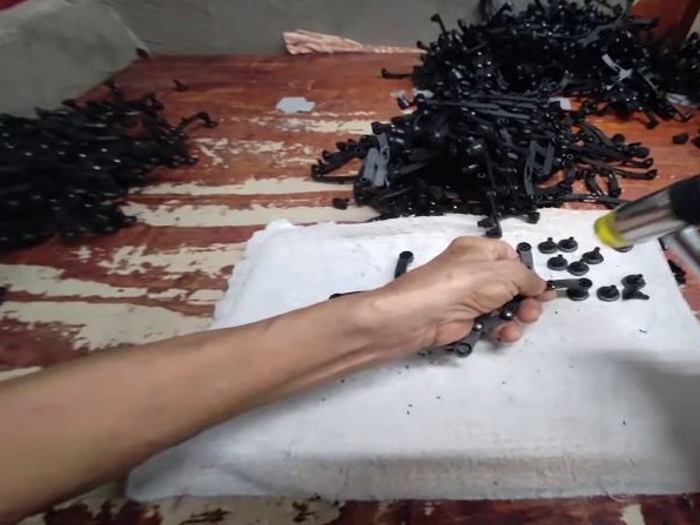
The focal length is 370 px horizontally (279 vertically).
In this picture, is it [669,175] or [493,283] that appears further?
[669,175]

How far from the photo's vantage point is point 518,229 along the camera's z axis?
28.3 cm

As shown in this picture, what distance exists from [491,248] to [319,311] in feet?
0.373

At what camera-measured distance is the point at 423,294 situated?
16.8cm

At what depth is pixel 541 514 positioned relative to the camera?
6.95 inches

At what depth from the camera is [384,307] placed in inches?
6.60

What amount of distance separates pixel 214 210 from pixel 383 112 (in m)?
0.273

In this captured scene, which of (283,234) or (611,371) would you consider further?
(283,234)

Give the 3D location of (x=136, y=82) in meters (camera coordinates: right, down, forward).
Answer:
(-0.309, -0.373, 0.712)

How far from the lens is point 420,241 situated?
1.005 ft

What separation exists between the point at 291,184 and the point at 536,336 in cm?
33.2

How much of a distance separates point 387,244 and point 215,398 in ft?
0.607

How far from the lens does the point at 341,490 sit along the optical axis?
21.5 cm

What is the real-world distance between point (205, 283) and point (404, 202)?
0.626ft

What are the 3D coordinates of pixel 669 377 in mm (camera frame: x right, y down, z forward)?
(188, 94, 173)

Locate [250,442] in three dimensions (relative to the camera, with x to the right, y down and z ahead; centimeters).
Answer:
(-5.2, 13.8, 24.5)

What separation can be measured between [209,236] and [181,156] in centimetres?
17.7

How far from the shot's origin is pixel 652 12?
42.7 centimetres

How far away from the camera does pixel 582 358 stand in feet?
0.659

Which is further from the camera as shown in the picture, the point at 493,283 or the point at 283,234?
the point at 283,234

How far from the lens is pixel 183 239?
41.8 cm
